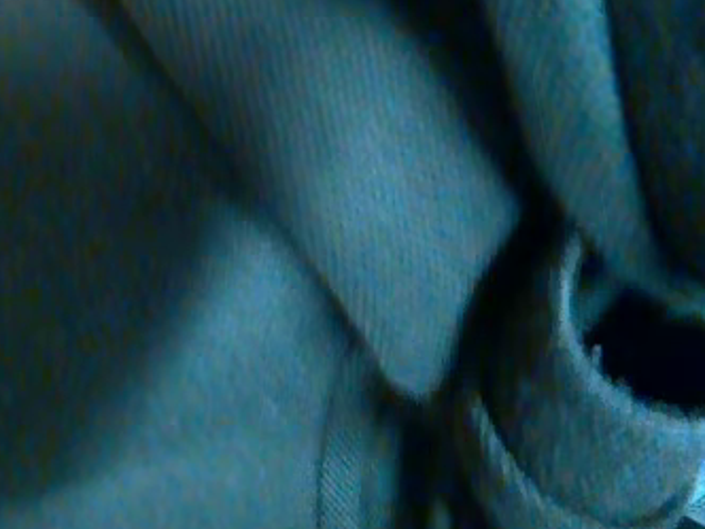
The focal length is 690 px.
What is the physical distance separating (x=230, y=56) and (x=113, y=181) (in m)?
0.023

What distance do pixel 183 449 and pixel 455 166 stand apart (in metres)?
0.054

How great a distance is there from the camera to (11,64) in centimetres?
8.1

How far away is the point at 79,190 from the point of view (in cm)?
8.6

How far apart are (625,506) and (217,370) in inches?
2.04

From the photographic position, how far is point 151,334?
3.59 inches

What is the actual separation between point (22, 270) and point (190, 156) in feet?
0.090

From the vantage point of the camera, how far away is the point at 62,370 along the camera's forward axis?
0.091 meters

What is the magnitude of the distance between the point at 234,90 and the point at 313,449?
0.052 metres

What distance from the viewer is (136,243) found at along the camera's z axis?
0.089 metres

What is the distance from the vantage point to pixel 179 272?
0.090m

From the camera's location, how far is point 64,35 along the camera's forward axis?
81mm

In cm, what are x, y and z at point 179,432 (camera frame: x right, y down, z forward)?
(-2.5, 2.4, 9.6)

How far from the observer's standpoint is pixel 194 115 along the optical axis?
86mm

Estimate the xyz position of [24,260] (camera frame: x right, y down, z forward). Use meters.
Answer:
(-0.044, -0.001, 0.087)

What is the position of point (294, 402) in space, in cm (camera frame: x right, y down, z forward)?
(-0.9, 2.0, 9.8)

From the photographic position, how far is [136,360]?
0.092 m

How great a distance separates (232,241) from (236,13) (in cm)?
2.8
